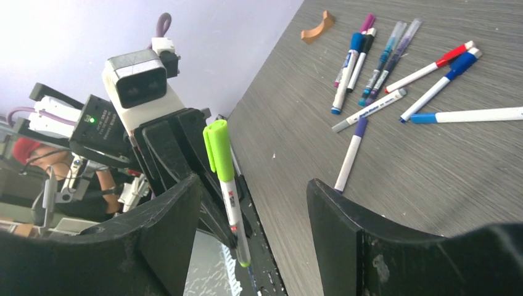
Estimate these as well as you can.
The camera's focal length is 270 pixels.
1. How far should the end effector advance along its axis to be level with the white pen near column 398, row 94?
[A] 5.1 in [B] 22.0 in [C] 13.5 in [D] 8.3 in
D
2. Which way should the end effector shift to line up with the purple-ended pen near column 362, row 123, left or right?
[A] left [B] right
B
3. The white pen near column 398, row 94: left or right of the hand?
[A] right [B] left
A
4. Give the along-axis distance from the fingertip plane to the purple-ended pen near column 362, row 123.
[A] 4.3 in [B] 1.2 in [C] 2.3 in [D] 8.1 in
D
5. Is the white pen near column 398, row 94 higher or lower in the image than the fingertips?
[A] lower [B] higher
B
